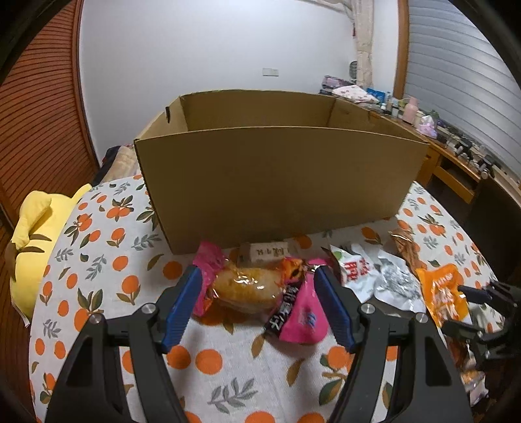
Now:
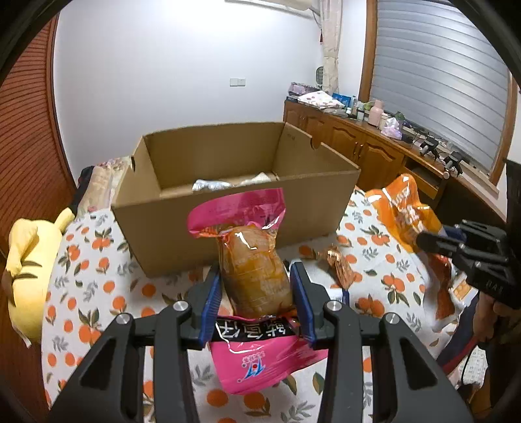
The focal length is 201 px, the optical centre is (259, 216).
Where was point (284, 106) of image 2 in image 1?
hidden
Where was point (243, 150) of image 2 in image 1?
[291, 121]
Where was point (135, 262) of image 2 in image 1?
[158, 233]
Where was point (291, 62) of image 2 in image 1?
[324, 55]
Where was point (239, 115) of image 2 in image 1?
hidden
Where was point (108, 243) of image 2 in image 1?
[127, 212]
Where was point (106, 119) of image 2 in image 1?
[134, 103]
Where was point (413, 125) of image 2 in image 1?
[447, 125]
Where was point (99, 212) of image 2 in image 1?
[120, 180]
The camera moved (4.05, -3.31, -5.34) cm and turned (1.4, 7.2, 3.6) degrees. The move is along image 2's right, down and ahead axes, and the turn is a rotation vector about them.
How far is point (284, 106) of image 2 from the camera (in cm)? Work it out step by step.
Match in image 1: hidden, so can't triangulate
Depth: about 209.9 cm
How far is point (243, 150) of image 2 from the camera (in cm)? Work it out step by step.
Match in image 1: (291, 121)
Lens distortion: too large to triangulate
Depth: about 41.4 cm
